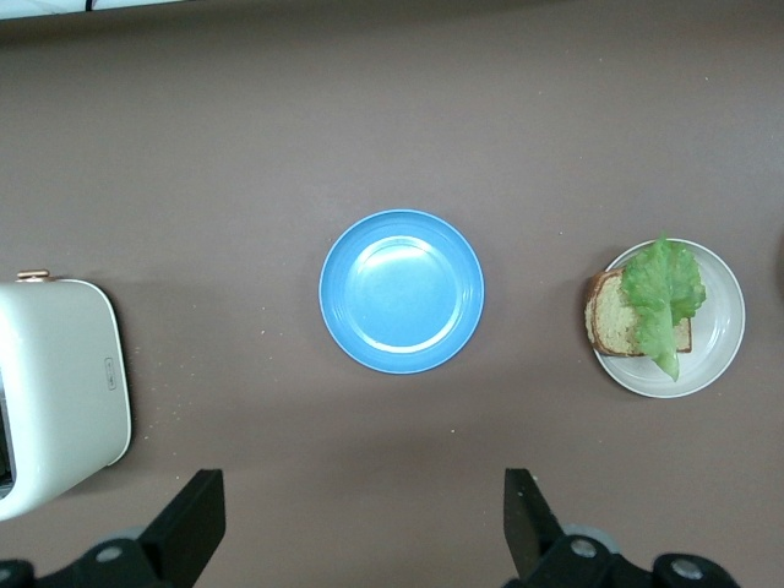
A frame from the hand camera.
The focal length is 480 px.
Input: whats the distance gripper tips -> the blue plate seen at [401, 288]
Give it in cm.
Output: 43.3 cm
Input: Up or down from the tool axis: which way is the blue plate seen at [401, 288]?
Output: up
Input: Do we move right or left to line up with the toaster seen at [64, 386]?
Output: left
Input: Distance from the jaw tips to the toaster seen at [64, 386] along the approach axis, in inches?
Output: 11.8 in
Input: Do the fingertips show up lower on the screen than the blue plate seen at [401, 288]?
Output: yes
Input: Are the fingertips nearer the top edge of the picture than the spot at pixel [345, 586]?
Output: yes
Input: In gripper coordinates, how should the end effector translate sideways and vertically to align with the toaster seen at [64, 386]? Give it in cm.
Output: left 32.1 cm, down 5.1 cm
